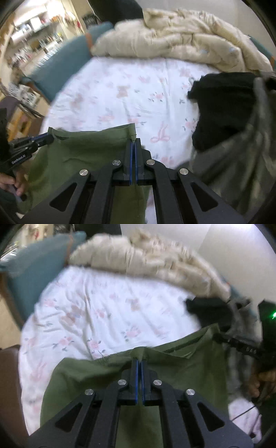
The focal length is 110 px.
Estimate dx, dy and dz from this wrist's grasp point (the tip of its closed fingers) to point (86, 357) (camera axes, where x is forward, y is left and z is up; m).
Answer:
(0.070, 0.108, -0.012)

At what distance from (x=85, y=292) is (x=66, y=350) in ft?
0.682

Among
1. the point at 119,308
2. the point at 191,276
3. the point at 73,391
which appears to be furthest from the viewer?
the point at 191,276

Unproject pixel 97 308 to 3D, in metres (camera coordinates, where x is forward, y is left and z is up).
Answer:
(0.277, 0.114, 0.075)

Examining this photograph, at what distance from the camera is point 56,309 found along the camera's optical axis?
0.222m

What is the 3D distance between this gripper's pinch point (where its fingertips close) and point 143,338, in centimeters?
14.3

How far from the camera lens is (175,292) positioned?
48.4cm

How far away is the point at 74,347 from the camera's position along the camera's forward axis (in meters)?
0.200

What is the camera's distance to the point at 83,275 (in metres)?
0.359

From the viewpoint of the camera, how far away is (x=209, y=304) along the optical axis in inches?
13.21

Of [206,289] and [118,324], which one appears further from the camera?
[206,289]

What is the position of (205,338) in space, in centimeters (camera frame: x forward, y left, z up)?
(16.5, -12.1, -0.6)

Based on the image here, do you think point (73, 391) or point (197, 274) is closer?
point (73, 391)

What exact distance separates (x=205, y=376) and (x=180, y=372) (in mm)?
59

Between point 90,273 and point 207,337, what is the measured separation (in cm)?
49.9

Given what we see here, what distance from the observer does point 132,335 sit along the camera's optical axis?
26.6 centimetres

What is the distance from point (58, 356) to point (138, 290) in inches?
14.16

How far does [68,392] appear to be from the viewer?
0.109 m

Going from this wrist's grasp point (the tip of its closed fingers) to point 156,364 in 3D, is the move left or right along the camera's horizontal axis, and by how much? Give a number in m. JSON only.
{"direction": "right", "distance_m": 0.024}

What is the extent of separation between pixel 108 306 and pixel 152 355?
228 millimetres

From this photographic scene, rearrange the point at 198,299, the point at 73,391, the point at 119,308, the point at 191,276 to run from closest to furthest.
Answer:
the point at 73,391
the point at 119,308
the point at 198,299
the point at 191,276

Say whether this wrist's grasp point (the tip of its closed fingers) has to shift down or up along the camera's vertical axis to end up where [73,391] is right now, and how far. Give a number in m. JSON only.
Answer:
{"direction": "down", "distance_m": 0.044}

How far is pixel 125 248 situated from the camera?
37.3cm

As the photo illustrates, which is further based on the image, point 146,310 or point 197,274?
point 197,274

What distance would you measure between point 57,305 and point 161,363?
0.303m

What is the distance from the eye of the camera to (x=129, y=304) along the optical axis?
0.331m

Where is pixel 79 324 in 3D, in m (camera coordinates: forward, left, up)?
(0.234, 0.145, 0.027)
